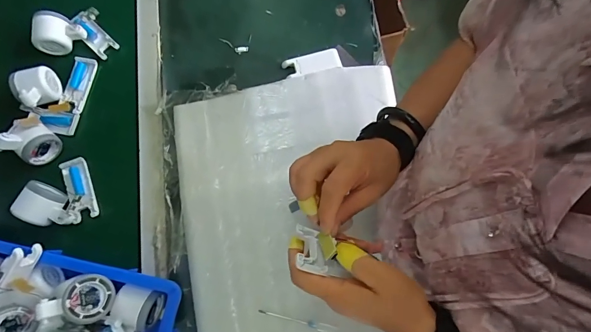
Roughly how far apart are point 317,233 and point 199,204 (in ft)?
0.929

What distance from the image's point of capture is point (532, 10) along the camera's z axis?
9.19 inches

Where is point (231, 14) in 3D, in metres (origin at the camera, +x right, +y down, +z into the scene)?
(-0.126, -0.296, 0.669)

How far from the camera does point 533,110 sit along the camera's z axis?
24.2 cm

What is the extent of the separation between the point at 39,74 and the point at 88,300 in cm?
38.2

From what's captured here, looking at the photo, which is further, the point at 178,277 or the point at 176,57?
the point at 176,57

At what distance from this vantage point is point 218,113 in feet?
1.914

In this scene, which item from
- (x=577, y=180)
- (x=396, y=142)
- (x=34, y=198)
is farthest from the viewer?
(x=34, y=198)

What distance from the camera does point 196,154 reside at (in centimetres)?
55.8

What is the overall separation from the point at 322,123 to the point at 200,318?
36.5 cm

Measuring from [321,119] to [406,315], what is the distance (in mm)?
374

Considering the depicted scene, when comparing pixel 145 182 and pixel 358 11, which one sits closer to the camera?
pixel 145 182

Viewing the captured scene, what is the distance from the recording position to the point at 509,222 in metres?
0.250

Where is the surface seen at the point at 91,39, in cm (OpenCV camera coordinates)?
(-37.3, -23.1, 62.4)

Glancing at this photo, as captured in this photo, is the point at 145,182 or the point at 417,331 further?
the point at 145,182

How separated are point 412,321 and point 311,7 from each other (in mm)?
560

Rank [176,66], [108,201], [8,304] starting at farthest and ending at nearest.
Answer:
[108,201], [176,66], [8,304]

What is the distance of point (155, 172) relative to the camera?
0.567 meters

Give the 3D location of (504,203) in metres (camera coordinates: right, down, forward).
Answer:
(0.154, 0.027, 0.253)

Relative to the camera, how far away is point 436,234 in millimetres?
311

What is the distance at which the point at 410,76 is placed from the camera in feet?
4.455

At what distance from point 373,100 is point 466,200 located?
34.5 centimetres

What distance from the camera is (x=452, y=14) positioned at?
1.482 meters
